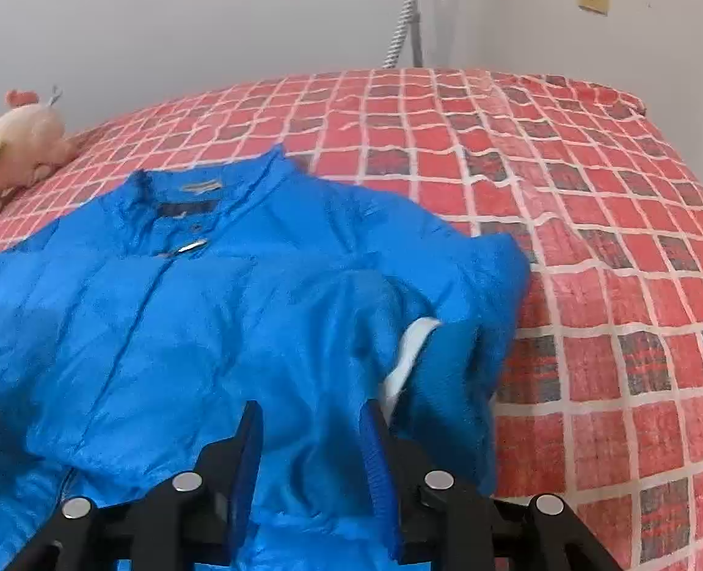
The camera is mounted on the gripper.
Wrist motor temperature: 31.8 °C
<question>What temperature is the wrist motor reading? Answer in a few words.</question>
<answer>31.8 °C</answer>
<question>Between the point at <130, 534> and the jacket at pixel <163, 338>, what's the distance in cm? Use a full sentence.</question>
<answer>The direct distance between the point at <130, 534> and the jacket at pixel <163, 338> works out to 13.4 centimeters.</answer>
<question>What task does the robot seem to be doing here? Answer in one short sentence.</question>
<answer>It seems to be folding a blue jacket on a bed or similar covered surface.</answer>
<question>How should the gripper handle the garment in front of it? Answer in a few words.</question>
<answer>Pinch the fabric gently, avoiding the zip.</answer>
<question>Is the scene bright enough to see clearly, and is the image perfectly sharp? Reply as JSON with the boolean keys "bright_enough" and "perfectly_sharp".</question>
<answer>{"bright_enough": true, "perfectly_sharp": false}</answer>
